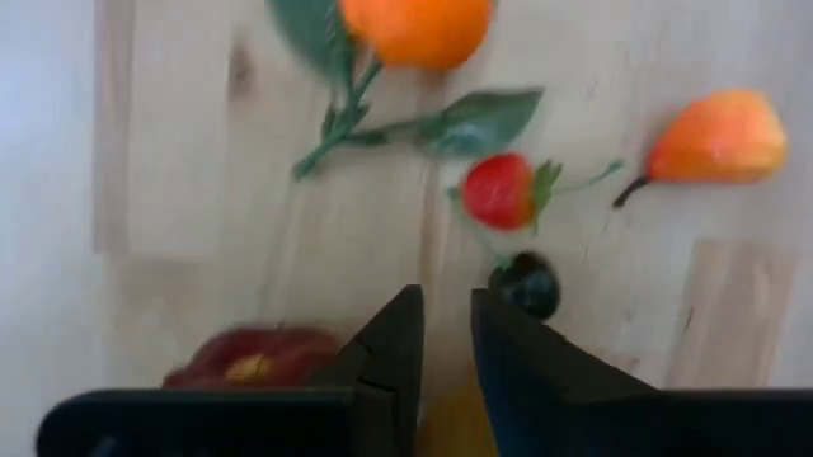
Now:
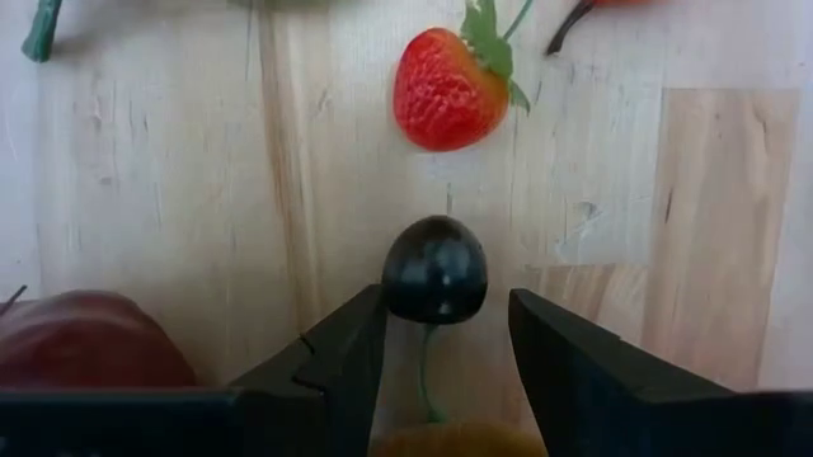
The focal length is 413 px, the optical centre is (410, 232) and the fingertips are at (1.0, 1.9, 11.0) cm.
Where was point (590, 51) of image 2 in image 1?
[645, 209]
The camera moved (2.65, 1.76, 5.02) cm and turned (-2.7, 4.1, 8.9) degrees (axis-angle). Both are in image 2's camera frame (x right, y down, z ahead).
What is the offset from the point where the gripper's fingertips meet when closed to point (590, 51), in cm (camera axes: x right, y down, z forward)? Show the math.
In image 1: (645, 209)
Lens distortion: small
With the camera's turn undone = (645, 209) rotated by (2.7, -4.1, -8.9) degrees = (601, 158)
Disparity in y = 158 - 51 = 107 px
Pixels from centre = 158 - 232 = -74 px
Depth = (focal length × move down - pixels from centre × move ahead) / disparity = (413 × 1.76 - (-74) × 5.02) / 107 = (726.88 - (-371.48)) / 107 = 1098.36 / 107 = 10.3 cm
Right of the camera = (x - centre x) × depth / focal length = (590 - 410) × 10.3 / 413 = 4.5 cm
Down from the camera = (y - centre y) × depth / focal length = (51 - 232) × 10.3 / 413 = -4.5 cm
From the fingertips = (right, down, depth) - fingertips = (4.5, -4.5, 10.3) - (1.0, 1.9, 11.0) = (3.5, -6.4, -0.7) cm
If I closed now, would that point be between the fingertips? no
